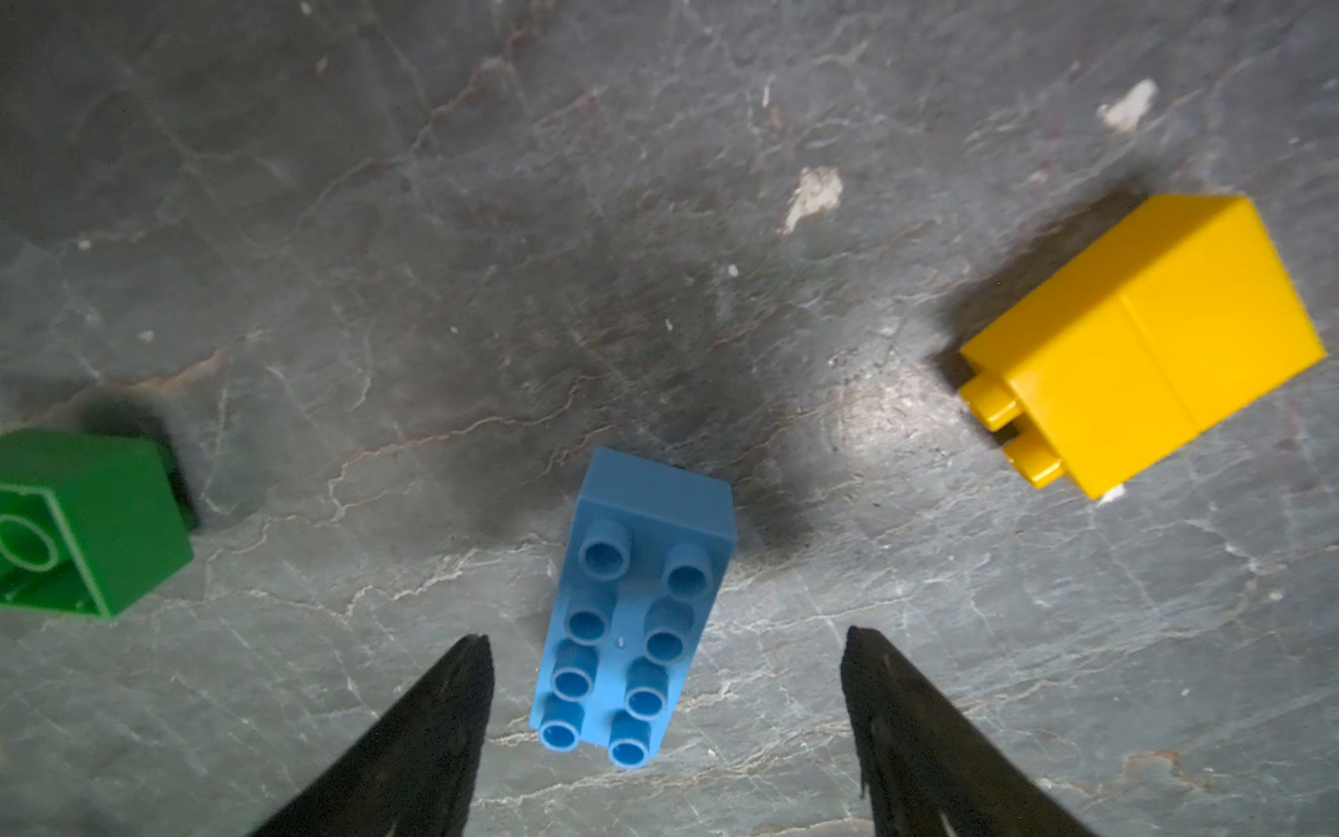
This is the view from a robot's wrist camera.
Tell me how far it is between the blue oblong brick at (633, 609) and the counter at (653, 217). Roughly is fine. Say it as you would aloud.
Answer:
Seven centimetres.
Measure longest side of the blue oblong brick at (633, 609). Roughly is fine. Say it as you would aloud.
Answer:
Six centimetres.
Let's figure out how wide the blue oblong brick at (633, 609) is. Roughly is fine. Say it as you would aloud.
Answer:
Three centimetres.
